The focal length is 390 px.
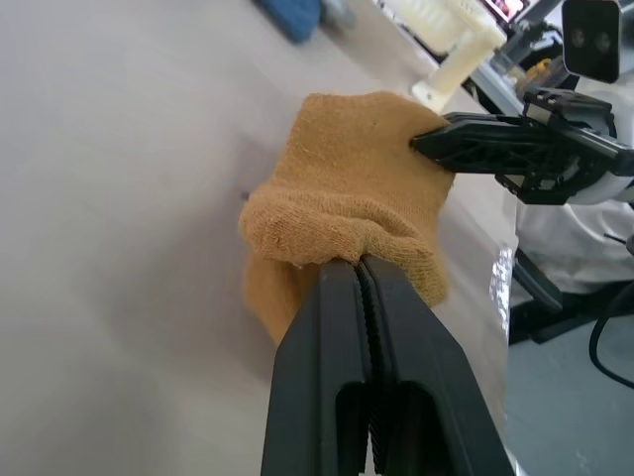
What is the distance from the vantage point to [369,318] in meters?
0.07

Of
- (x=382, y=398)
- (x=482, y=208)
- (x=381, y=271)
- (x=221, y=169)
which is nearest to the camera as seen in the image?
(x=382, y=398)

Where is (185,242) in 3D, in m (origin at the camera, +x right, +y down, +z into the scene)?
(-0.054, 0.000, 0.157)

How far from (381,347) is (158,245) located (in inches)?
4.45

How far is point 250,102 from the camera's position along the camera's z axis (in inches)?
9.55

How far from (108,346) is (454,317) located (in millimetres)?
193

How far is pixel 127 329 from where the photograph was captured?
125 mm

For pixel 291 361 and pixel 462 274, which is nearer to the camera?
pixel 291 361

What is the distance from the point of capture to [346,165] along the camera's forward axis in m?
0.19

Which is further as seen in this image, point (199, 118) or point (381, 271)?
point (199, 118)

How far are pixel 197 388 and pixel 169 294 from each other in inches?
1.38

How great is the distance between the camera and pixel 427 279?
0.12 m

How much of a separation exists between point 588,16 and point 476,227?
6.98 inches

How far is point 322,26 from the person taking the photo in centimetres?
39.9

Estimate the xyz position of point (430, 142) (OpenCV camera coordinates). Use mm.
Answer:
(60, -54, 210)

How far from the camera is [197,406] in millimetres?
123

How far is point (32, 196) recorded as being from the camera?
13.2 cm

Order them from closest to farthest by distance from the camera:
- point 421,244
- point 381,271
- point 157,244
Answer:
point 381,271, point 421,244, point 157,244

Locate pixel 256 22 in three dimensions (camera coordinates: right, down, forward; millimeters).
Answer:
(-51, -180, 316)

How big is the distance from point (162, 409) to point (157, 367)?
0.01 metres

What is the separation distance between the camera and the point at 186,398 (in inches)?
4.83

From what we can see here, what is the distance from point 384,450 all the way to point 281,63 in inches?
11.49

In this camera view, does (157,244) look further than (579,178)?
No
